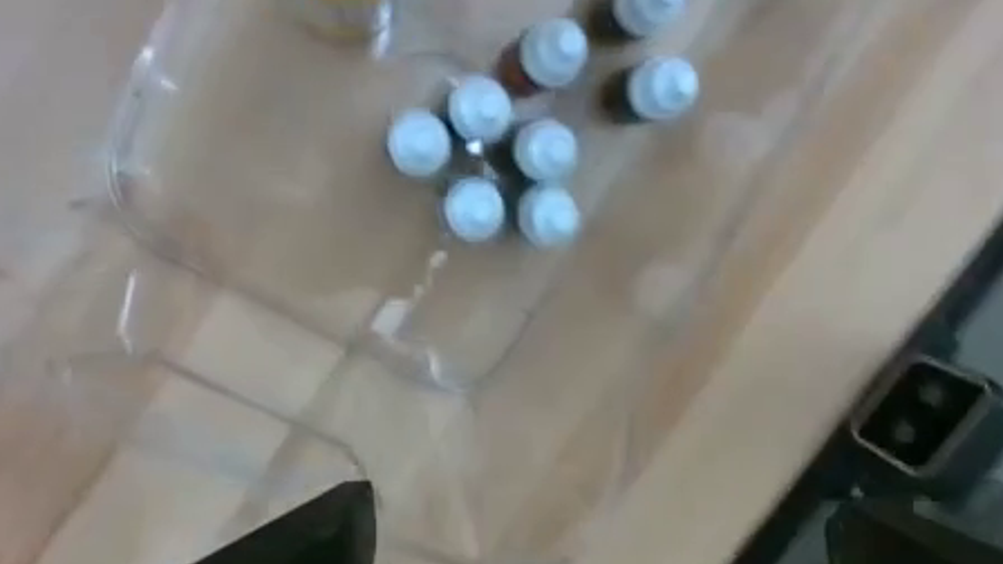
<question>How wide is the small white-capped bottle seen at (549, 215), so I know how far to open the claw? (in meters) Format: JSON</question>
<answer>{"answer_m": 0.019}</answer>
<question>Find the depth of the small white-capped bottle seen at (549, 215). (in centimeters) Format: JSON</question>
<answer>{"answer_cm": 21.6}</answer>
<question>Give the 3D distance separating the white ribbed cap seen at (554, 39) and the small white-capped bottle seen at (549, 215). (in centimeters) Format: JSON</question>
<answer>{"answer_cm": 4.8}</answer>
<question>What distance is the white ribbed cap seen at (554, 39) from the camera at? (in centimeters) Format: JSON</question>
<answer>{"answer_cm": 19.5}</answer>
